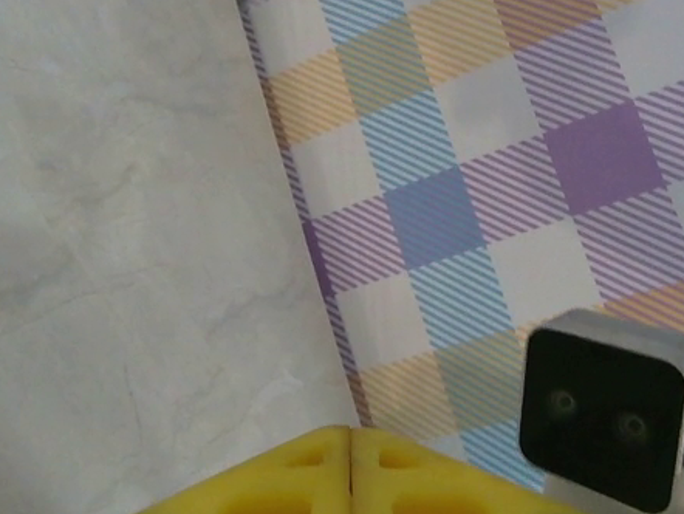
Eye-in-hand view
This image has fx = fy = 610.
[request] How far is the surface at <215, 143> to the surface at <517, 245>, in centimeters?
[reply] 31.3 centimeters
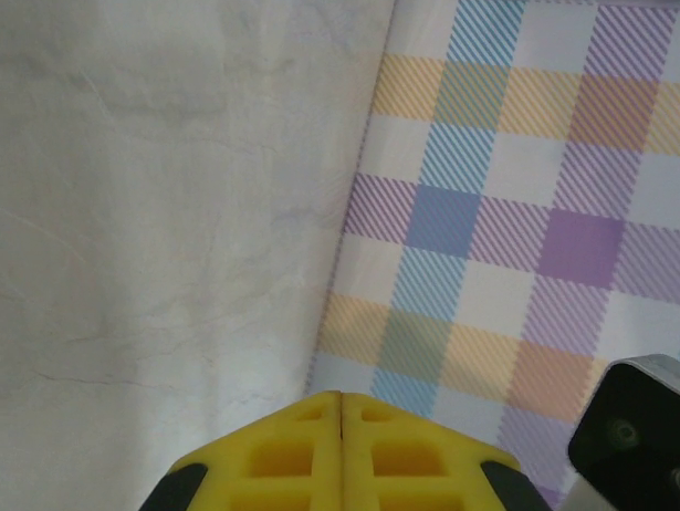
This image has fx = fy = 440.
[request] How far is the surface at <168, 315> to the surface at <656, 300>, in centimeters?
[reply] 55.8 centimeters
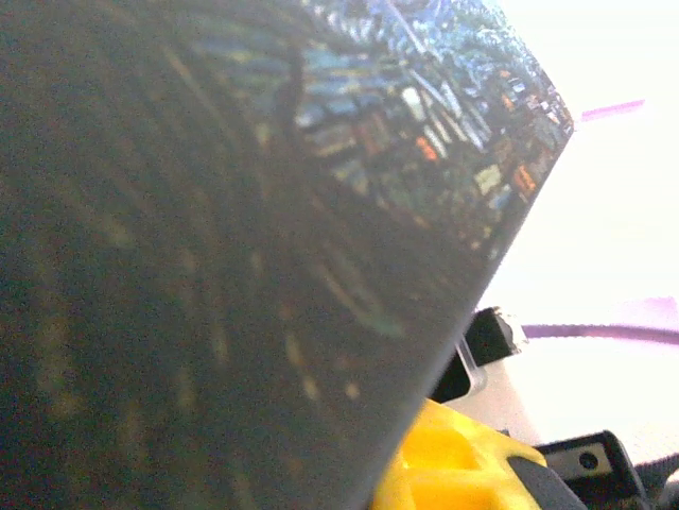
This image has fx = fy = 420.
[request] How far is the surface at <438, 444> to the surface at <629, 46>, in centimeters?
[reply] 70.0 centimeters
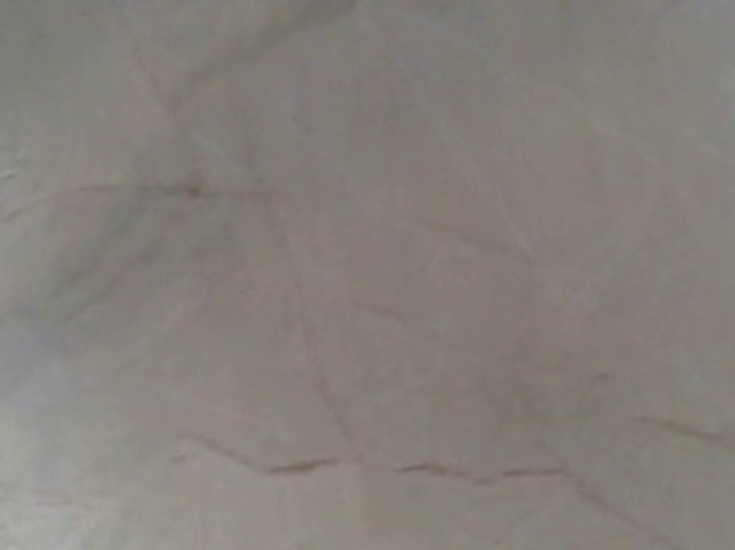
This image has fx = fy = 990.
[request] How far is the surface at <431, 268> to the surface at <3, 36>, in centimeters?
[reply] 9.3 centimeters
